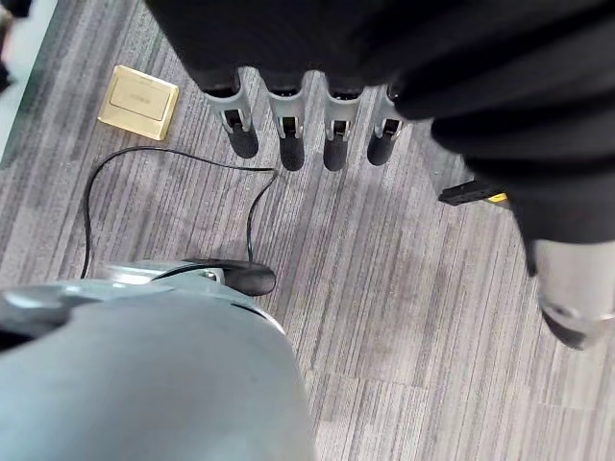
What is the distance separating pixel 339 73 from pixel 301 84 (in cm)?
5.7

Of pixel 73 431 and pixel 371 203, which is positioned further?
pixel 371 203

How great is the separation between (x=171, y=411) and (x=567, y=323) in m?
0.12

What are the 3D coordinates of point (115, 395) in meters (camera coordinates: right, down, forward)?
(-0.048, 0.036, 0.073)

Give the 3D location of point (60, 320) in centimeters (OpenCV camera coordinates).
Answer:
(-8.6, 2.5, 10.2)

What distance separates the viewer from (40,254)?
0.54 metres

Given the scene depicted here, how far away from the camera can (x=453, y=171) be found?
2.289 ft

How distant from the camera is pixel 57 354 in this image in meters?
0.08

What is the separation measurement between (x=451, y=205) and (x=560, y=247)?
0.68 m

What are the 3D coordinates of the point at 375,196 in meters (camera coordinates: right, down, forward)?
(0.136, -0.114, 0.663)

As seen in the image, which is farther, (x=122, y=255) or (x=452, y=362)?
(x=452, y=362)

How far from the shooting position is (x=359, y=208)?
0.66 meters

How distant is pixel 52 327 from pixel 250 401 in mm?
68

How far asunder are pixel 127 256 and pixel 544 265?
0.64 m

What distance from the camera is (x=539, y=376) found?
0.80 metres

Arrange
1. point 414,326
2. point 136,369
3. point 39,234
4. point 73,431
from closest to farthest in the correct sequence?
point 73,431 → point 136,369 → point 39,234 → point 414,326

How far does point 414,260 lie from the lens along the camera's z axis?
2.272 ft

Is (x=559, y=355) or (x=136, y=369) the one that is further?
(x=559, y=355)

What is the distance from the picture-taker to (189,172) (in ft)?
1.92

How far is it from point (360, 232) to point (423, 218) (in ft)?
0.51

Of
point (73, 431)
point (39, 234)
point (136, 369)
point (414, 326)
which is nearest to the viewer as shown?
point (73, 431)

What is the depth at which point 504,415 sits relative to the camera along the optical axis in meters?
0.77

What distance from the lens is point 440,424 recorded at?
72.2cm
